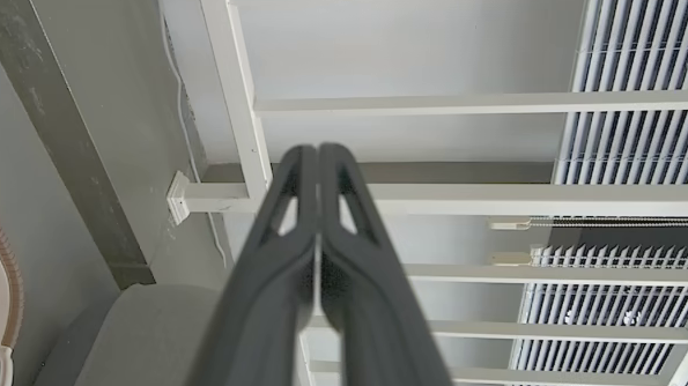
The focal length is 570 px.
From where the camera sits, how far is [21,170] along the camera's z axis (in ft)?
2.29

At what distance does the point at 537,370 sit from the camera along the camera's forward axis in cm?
136.6

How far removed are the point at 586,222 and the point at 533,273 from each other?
13.4 centimetres

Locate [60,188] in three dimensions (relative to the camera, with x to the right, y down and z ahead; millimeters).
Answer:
(-406, -5, 787)

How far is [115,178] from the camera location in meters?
0.80

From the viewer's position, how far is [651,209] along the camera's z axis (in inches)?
36.22

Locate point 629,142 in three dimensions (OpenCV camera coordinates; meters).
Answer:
(0.452, -0.082, 0.925)

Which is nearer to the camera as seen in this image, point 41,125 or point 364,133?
point 41,125

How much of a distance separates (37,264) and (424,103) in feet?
1.91

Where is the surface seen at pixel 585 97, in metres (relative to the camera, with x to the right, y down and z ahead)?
(0.335, -0.134, 0.801)

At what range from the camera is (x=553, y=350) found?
1333 mm

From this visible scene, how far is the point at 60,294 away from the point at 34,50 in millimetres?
354

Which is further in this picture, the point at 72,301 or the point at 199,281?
the point at 199,281

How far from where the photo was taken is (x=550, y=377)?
4.404 ft

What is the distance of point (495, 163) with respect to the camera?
1.18 metres

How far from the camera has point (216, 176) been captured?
3.843 ft

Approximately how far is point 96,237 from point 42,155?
0.607 feet

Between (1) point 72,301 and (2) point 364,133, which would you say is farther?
(2) point 364,133

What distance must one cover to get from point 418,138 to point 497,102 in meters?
0.35

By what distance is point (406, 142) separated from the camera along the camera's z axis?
116.5 cm

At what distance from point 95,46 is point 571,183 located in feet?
2.62
